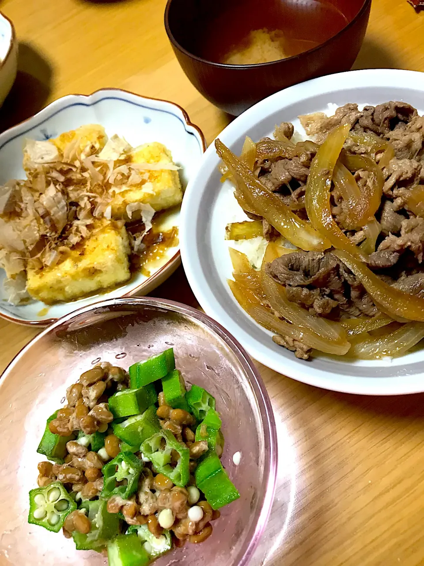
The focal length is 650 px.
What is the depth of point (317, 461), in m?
0.342
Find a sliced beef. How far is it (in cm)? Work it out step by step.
Position in the image: (321, 283)
Edges: (272, 262), (376, 309)
Size in the image = √((376 - 272)² + (309 - 262)²) = 114 px
Actual size ≈ 5.9 cm
Distance = focal length × actual size / size in the image = 650 × 5.9 / 114 = 33.6 cm
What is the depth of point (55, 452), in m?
0.334
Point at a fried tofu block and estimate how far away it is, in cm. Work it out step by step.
Position in the image: (84, 268)
Edges: (32, 296), (128, 244)
Size in the image = √((128 - 32)² + (296 - 244)²) = 109 px
Actual size ≈ 7.1 cm
Distance = focal length × actual size / size in the image = 650 × 7.1 / 109 = 42.3 cm
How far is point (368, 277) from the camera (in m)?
0.328
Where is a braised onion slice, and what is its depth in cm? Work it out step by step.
Position in the image: (324, 188)
Edges: (332, 129), (334, 246)
Size in the image = √((334 - 332)² + (246 - 129)²) = 117 px
Actual size ≈ 6.3 cm
Distance = focal length × actual size / size in the image = 650 × 6.3 / 117 = 35.0 cm
